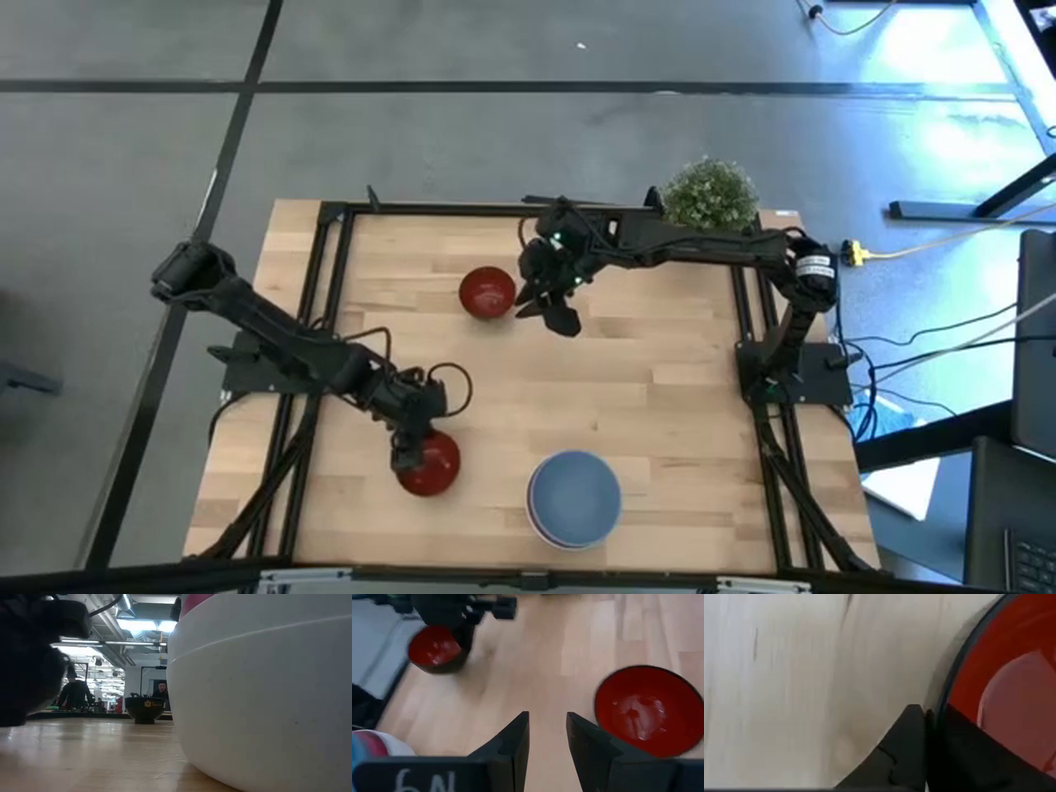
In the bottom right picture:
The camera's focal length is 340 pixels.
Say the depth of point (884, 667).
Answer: 16.3 cm
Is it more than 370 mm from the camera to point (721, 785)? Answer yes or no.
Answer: No
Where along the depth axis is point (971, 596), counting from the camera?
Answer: 16.9 cm
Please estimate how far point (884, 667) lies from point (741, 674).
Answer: 6.3 cm
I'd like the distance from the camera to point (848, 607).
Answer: 15.5 cm
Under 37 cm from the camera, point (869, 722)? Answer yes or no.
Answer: Yes
